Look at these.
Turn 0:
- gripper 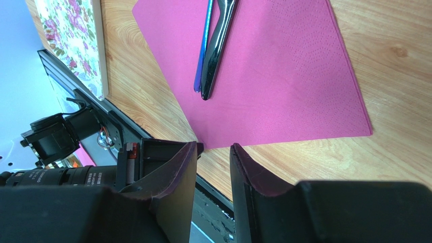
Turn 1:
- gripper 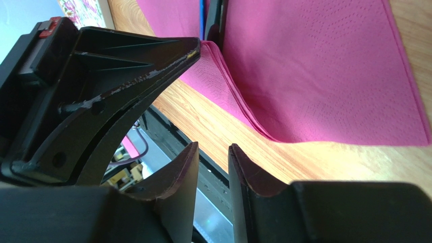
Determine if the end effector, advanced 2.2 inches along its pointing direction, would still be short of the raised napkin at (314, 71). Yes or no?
no
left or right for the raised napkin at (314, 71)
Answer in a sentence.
That's right.
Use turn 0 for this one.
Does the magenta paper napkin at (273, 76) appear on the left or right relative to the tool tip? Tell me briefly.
Right, that's it.
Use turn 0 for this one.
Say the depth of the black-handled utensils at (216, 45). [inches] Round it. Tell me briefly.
8 inches.
